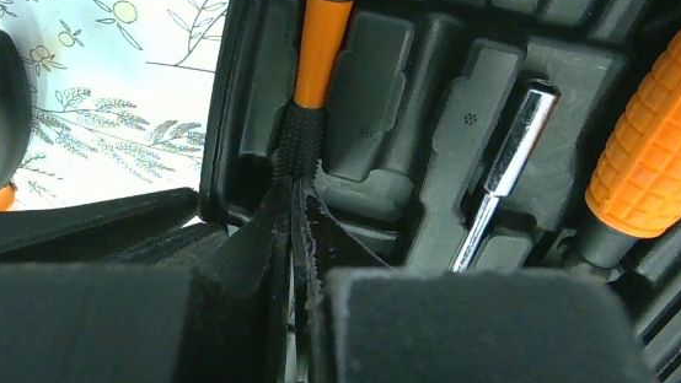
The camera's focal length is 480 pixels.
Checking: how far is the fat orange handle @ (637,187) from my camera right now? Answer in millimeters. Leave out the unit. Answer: 121
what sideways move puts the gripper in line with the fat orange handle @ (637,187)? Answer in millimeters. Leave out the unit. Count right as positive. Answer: 87
